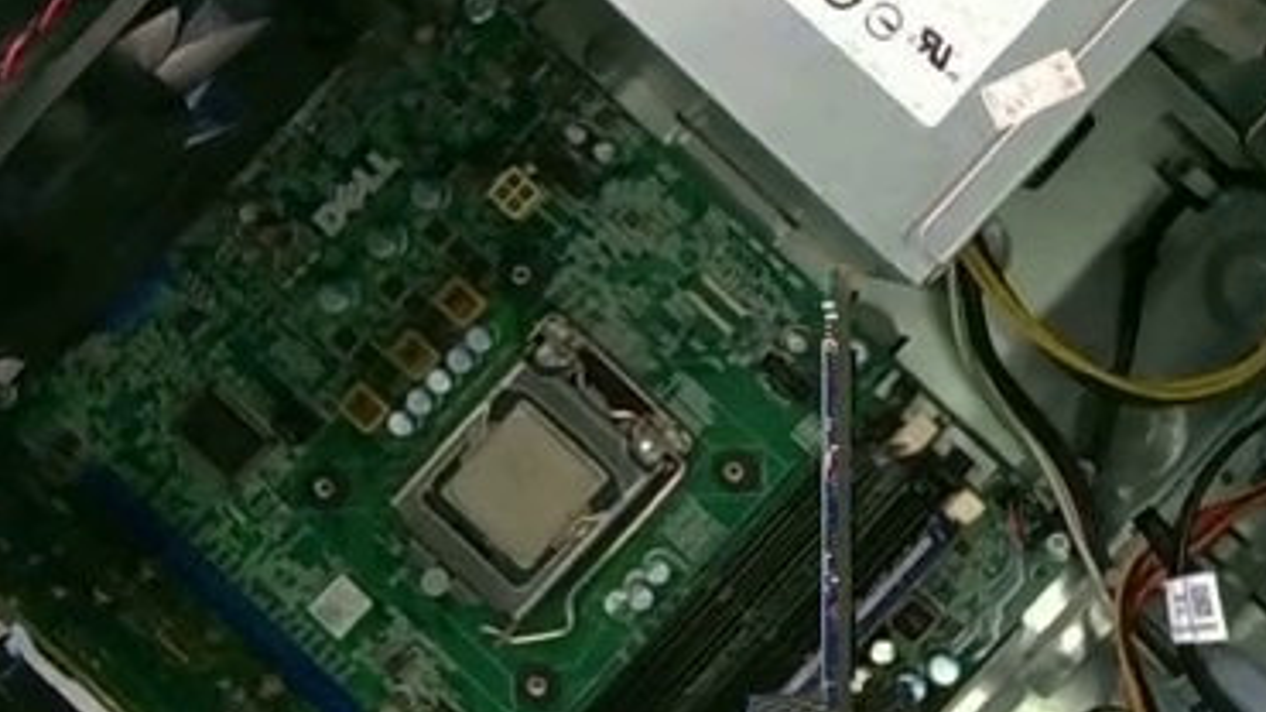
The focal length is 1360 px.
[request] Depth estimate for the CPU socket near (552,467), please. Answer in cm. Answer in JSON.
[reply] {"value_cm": 34.5}
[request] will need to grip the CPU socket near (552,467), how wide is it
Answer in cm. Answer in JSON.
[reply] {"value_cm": 6.6}
